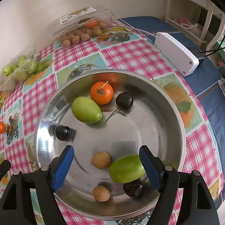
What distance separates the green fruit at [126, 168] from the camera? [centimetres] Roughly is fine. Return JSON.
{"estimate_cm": 11}

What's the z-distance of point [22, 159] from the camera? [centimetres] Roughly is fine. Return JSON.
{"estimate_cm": 16}

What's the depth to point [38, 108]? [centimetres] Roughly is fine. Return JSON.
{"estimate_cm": 20}

